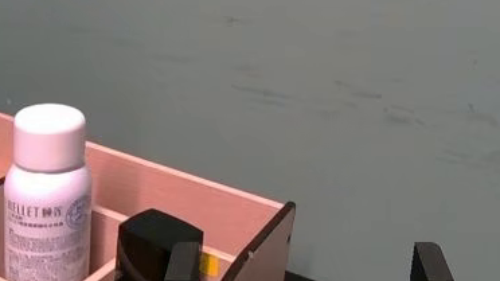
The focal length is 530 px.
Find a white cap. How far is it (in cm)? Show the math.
Location: (47, 131)
Endpoints: (14, 137), (85, 137)
Span in pixels = 85 − 14 = 71 px
True span ≈ 3.4 cm
Depth = focal length × true span ÷ span in pixels = 530 × 3.4 ÷ 71 = 25.4 cm
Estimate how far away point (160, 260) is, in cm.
25.3
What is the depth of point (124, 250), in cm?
26.4
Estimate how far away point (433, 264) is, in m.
0.15
